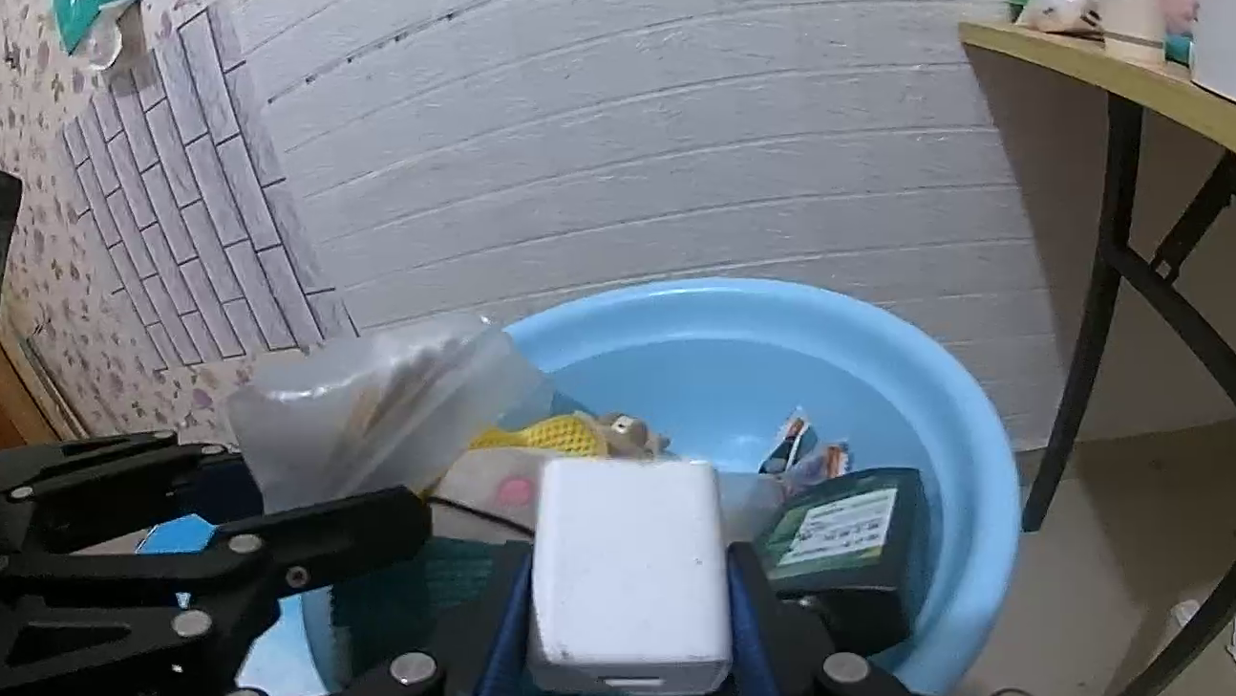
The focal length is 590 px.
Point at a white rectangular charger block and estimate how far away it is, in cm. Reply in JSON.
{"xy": [628, 572], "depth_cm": 10.4}
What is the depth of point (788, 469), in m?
0.254
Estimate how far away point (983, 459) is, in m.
0.156
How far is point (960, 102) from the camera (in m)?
0.515
